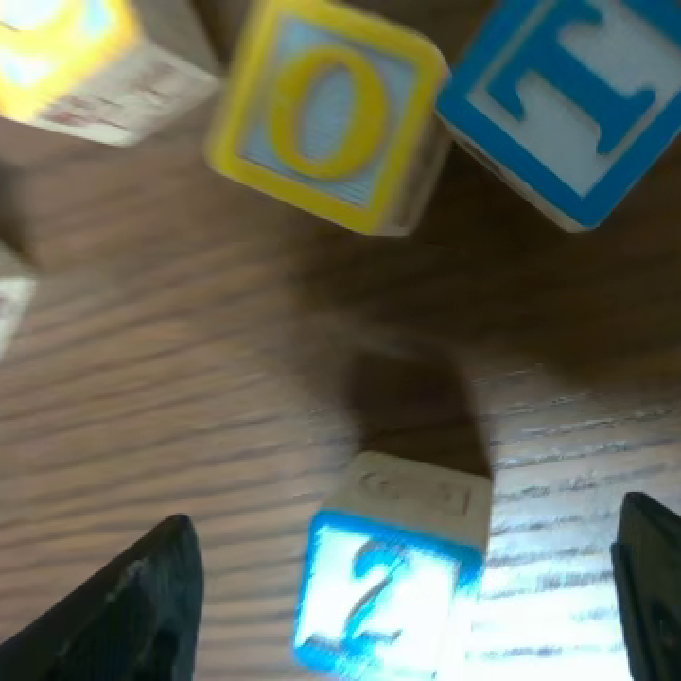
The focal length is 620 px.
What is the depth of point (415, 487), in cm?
11.6
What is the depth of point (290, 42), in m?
0.092
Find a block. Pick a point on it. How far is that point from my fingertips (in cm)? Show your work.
Where the fingertips would meet: pixel (392, 563), depth ≈ 9.5 cm
Block: pixel (396, 549), depth ≈ 10.0 cm
Forward = object depth - fingertip depth = 10.0 - 9.5 = 0.5 cm
Right of the fingertips ≈ 0.1 cm
Down from the fingertips ≈ 0.0 cm
Total distance = √(forward² + right² + down²) = √(0.5² + 0.1² + 0.0²) = 0.5 cm
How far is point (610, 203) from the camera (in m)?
0.086
